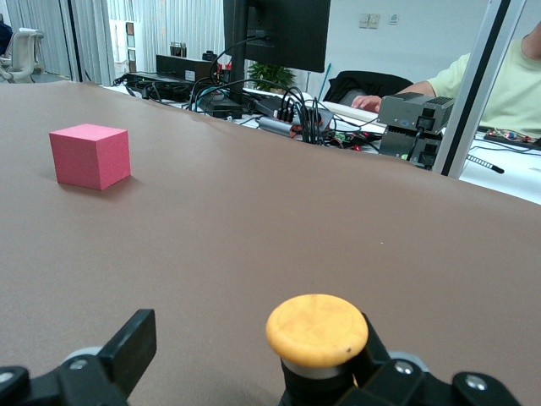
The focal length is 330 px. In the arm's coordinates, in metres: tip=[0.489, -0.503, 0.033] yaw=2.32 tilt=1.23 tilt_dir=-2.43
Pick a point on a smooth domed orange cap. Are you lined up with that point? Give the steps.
Smooth domed orange cap: at (314, 330)
Going straight down, the gripper lands at: (246, 382)
Error right in the image ~ 0.022 m
Error up in the image ~ -0.032 m, ignoring height (the point only appears above the landing spot because of the viewpoint)
Image right, in the arm's axes = (cos(yaw), sin(yaw)) = (cos(2.32), sin(2.32)) = (-0.681, 0.732)
Image up, in the arm's axes = (-sin(yaw), cos(yaw)) = (-0.732, -0.681)
Move = error right * image right + error up * image up = 0.022 * (-0.681, 0.732) + (-0.032) * (-0.732, -0.681) = (0.008, 0.038) m
Target = tip + move = (0.489, -0.503) + (0.008, 0.038) = (0.497, -0.465) m
Distance to move = sqrt(0.008**2 + 0.038**2) = 0.039 m
Lined up (within 0.02 m)? 0.039 >= 0.02, so no
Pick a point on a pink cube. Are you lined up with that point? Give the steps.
Pink cube: at (90, 154)
Going straight down, the gripper lands at: (246, 382)
Error right in the image ~ -0.191 m
Error up in the image ~ 0.226 m
Image right, in the arm's axes = (cos(yaw), sin(yaw)) = (cos(2.32), sin(2.32)) = (-0.681, 0.732)
Image up, in the arm's axes = (-sin(yaw), cos(yaw)) = (-0.732, -0.681)
Move = error right * image right + error up * image up = -0.191 * (-0.681, 0.732) + 0.226 * (-0.732, -0.681) = (-0.035, -0.294) m
Target = tip + move = (0.489, -0.503) + (-0.035, -0.294) = (0.454, -0.797) m
Distance to move = sqrt((-0.035)**2 + (-0.294)**2) = 0.296 m
Lined up (within 0.02 m)? 0.296 >= 0.02, so no
